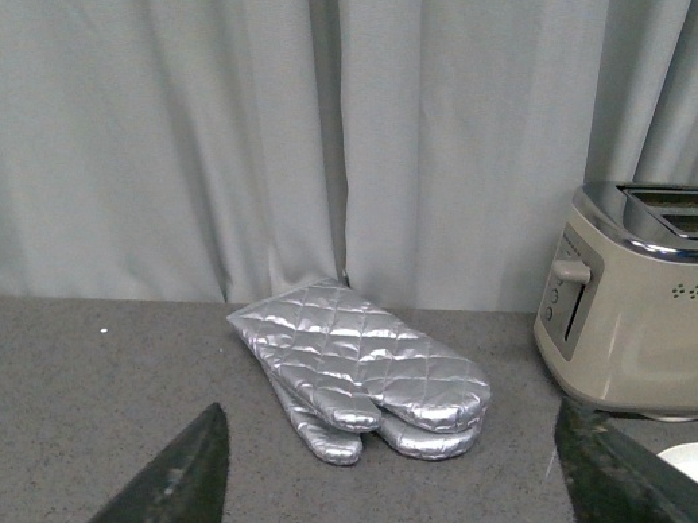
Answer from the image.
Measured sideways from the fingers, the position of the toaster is 26cm to the right.
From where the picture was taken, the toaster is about 46cm away.
